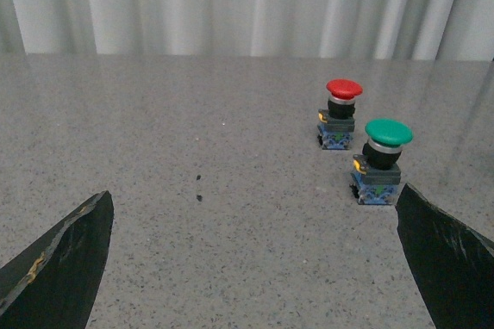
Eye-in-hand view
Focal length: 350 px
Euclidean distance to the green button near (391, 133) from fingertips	9 inches
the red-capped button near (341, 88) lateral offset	Right: 5 inches
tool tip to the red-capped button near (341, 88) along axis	10 inches
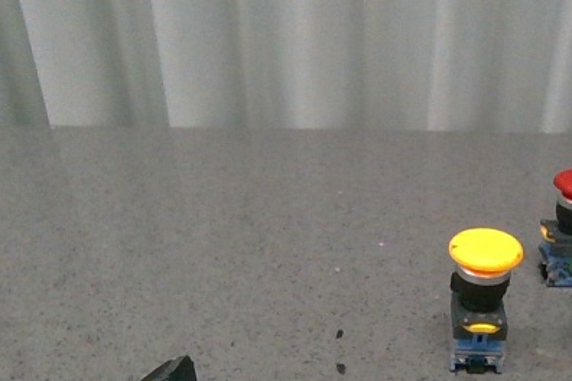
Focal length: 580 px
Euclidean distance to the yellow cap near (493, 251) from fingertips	8 inches
